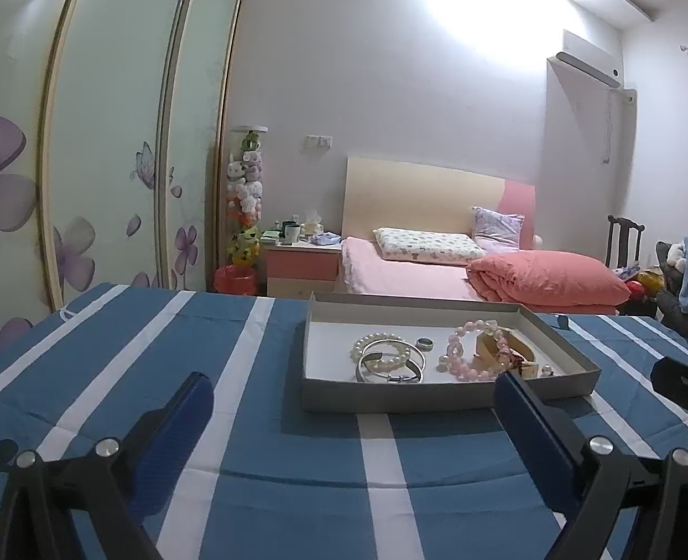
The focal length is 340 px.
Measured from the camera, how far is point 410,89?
2.10 meters

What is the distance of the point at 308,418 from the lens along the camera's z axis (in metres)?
0.27

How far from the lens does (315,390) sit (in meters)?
0.27

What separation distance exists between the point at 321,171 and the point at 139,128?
1.34 m

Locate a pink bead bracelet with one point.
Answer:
(458, 358)

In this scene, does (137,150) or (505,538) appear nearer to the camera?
(505,538)

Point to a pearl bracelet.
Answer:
(381, 349)

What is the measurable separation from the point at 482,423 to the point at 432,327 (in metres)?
0.20

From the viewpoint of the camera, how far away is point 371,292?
1454 mm

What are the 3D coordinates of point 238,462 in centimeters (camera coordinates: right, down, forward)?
(-7.7, 13.2, 21.2)

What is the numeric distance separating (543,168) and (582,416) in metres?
2.68

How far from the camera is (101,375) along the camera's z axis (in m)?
0.27

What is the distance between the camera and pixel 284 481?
202 mm

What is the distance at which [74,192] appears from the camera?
0.77m

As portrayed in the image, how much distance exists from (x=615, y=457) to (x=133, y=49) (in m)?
1.51

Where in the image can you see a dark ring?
[425,344]

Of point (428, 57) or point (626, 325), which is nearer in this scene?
point (626, 325)

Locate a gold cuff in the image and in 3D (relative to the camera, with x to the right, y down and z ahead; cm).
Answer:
[514,352], at (20.0, 8.6, 35.9)

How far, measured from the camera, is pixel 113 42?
2.425ft

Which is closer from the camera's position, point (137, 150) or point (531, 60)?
point (137, 150)

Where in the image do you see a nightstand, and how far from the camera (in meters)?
[301,263], 2.066 meters

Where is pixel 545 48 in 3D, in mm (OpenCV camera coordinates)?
(1671, -1956, 1985)

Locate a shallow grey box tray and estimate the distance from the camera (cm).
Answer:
[444, 396], 28.0 cm
